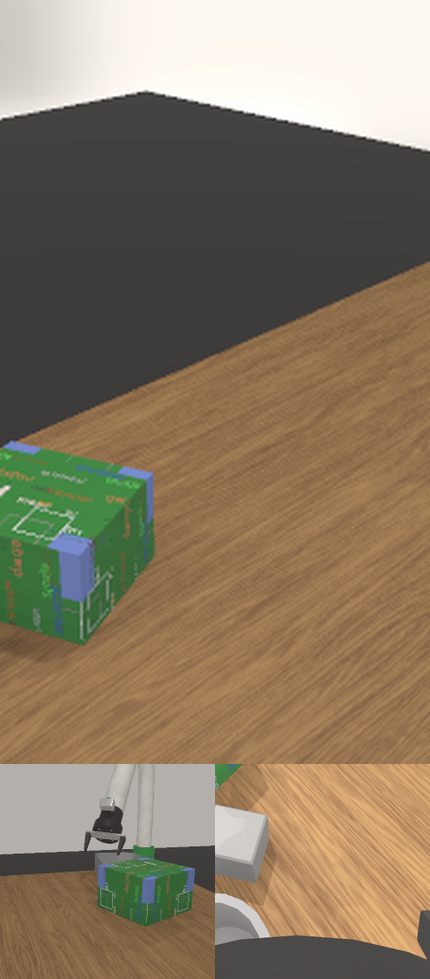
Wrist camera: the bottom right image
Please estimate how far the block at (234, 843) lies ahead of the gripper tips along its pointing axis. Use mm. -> Roughly 81 mm.
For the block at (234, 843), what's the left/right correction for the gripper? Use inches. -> 1.4 in to the left.
